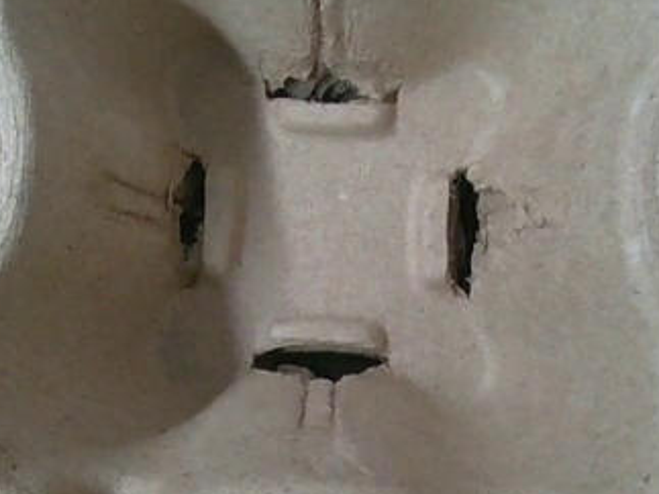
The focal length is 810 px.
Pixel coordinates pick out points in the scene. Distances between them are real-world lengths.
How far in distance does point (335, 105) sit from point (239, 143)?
17 mm

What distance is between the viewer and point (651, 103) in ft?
0.31

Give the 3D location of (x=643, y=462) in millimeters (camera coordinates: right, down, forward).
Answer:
(35, 24, 88)

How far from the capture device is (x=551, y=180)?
108 mm

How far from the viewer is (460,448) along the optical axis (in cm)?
11.0

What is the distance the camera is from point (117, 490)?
0.321 feet

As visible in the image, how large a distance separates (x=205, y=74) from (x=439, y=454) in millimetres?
72

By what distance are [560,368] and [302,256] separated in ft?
0.15

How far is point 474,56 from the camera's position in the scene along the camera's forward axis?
13.0 centimetres

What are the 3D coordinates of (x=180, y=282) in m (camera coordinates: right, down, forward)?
(-0.024, 0.006, 0.129)

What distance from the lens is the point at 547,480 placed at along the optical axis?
0.10 m

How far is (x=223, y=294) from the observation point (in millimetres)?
131

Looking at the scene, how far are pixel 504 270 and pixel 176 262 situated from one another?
0.168 ft

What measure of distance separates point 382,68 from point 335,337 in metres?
0.04

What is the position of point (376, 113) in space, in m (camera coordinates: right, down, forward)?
(0.008, -0.022, 0.133)

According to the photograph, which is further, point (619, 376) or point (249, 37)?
point (249, 37)

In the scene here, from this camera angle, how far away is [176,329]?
12.8 centimetres

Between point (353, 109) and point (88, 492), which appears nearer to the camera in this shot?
point (88, 492)

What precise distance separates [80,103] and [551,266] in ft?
0.22

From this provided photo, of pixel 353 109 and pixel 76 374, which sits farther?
pixel 353 109

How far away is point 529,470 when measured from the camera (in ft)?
0.33
